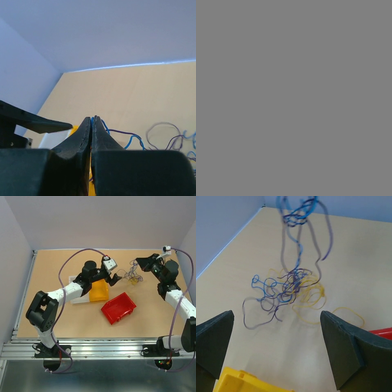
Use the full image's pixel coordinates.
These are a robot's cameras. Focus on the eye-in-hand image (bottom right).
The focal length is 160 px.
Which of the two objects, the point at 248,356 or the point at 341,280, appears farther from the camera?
the point at 341,280

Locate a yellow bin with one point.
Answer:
(245, 381)

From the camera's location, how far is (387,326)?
0.345m

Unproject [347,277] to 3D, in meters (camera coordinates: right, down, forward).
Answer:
(0.139, -0.044, 0.428)

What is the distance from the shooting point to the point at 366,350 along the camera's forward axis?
72 mm

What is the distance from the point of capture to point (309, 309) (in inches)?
15.15

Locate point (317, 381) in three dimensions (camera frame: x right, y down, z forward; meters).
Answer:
(0.044, 0.164, 0.298)

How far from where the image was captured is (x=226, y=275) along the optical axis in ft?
1.556

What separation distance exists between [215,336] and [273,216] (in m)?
0.622

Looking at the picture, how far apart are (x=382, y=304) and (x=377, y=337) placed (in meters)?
0.329

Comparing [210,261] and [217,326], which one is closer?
[217,326]

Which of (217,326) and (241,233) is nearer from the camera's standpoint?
(217,326)

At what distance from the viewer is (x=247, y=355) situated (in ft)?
1.102

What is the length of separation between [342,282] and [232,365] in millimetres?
326

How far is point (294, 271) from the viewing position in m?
0.457

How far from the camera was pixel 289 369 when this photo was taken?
31.4 cm

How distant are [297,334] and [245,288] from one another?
0.197 meters

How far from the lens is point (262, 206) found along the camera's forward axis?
68.2cm

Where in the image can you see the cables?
(290, 288)
